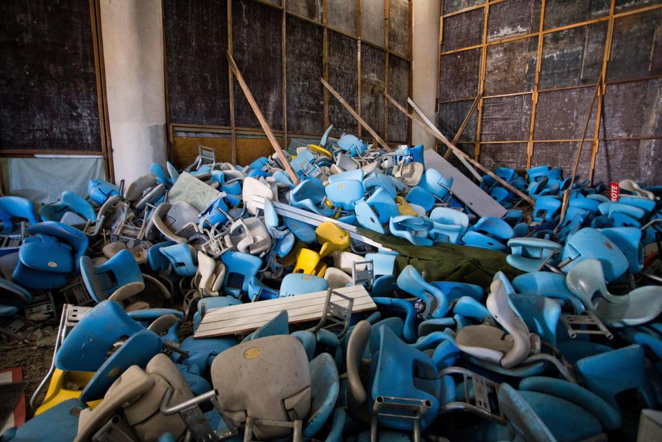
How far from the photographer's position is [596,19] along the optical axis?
6430mm

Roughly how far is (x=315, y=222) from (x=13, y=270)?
8.48 feet

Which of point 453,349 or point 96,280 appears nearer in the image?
point 453,349

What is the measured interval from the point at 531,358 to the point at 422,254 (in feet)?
5.08

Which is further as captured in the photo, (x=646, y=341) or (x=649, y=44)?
(x=649, y=44)

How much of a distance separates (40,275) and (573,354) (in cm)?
366

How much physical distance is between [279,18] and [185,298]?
555 cm

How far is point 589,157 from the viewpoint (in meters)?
6.81

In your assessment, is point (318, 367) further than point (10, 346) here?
No

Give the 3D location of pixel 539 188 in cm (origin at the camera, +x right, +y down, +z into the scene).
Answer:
(374, -58, 600)

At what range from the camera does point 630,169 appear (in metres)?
6.36

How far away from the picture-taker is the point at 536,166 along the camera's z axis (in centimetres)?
739

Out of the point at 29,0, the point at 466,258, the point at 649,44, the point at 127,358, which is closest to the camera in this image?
the point at 127,358

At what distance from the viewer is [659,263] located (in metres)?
2.91

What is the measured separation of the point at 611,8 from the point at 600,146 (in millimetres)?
2534

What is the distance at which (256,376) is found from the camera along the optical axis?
1.12 m

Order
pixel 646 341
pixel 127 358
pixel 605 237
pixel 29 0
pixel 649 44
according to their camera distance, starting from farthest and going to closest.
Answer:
pixel 649 44 → pixel 29 0 → pixel 605 237 → pixel 646 341 → pixel 127 358

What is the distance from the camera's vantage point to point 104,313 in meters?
1.48

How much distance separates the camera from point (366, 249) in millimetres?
3334

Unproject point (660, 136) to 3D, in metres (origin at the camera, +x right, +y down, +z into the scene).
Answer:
(5.92, -1.52, 6.01)

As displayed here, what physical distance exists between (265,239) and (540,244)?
2.24 m

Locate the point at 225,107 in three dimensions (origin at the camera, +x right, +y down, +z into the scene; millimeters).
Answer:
(-1821, -1957, 5762)

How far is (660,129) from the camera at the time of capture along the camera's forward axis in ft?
19.6
